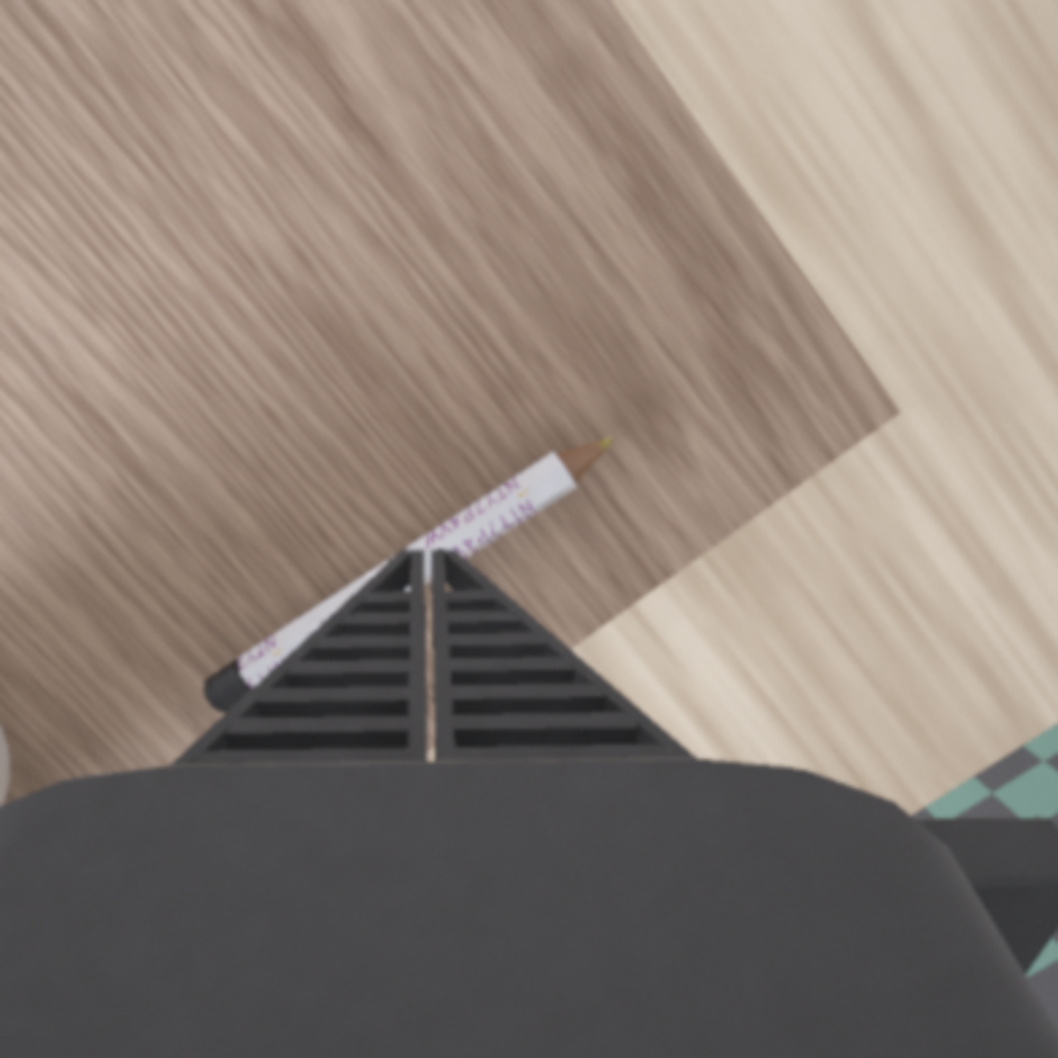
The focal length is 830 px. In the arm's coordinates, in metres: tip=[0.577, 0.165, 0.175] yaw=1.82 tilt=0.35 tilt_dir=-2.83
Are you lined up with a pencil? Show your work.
Pencil: at (452, 533)
Spot straight below the gripper: (432, 460)
Error right in the picture ≈ 0.004 m
Error up in the picture ≈ -0.016 m
Picture right, in the arm's axes = (cos(yaw), sin(yaw)) = (cos(1.82), sin(1.82)) = (-0.247, 0.969)
Picture up, in the arm's axes = (-sin(yaw), cos(yaw)) = (-0.969, -0.247)
Move = error right * picture right + error up * picture up = 0.004 * (-0.247, 0.969) + (-0.016) * (-0.969, -0.247) = (0.015, 0.008) m
Goal = tip + move = (0.577, 0.165) + (0.015, 0.008) = (0.592, 0.173) m
Length of the move = sqrt(0.015^2 + 0.008^2) = 0.017 m
Lined up (within 0.02 m)? 0.017 < 0.02, so yes
